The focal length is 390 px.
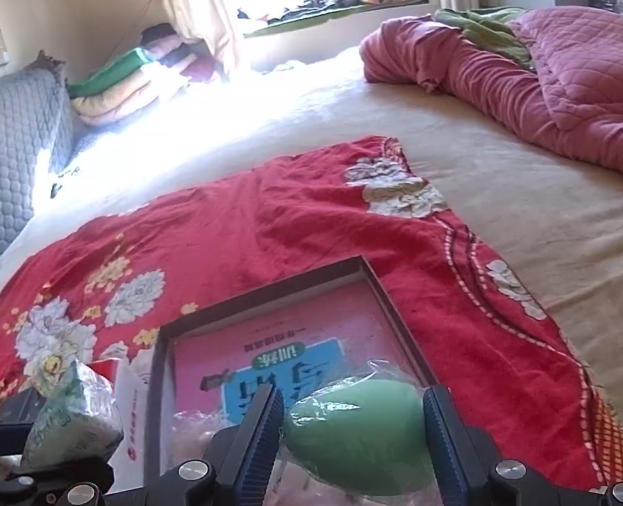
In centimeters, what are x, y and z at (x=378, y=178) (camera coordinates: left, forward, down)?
(-9.7, 57.2, -11.0)

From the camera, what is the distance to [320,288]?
15.29 inches

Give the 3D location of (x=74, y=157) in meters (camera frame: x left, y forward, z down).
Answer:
(1.022, 1.441, -0.427)

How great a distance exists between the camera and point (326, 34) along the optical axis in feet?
8.419

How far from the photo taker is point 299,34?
2548 millimetres

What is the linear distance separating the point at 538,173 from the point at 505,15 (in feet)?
2.883

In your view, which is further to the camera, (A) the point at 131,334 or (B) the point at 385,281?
(A) the point at 131,334

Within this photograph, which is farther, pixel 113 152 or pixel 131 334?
pixel 113 152

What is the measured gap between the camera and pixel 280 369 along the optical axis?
0.329m

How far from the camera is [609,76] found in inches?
17.73

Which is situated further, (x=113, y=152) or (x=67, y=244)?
(x=113, y=152)

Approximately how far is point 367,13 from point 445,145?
2463 mm

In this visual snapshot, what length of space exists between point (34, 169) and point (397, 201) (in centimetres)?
141.4

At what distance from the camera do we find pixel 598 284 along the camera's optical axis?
0.298 m

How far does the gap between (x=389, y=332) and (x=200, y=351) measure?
18.4 centimetres

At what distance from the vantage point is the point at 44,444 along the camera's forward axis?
0.429 feet

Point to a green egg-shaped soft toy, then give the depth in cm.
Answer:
[364, 440], 10.2 cm

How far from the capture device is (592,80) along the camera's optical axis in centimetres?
46.8
